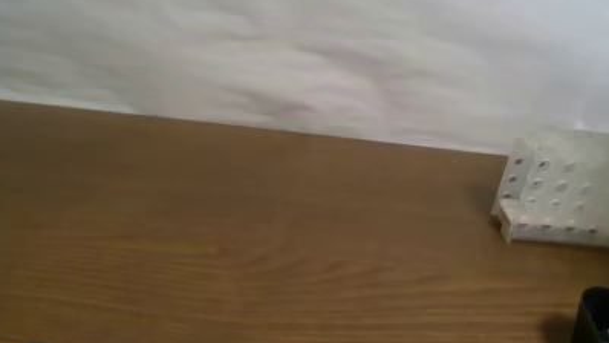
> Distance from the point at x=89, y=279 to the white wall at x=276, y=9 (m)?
0.366 m.
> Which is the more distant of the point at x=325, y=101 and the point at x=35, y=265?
The point at x=325, y=101.
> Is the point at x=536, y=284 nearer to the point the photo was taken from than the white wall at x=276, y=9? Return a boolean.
True
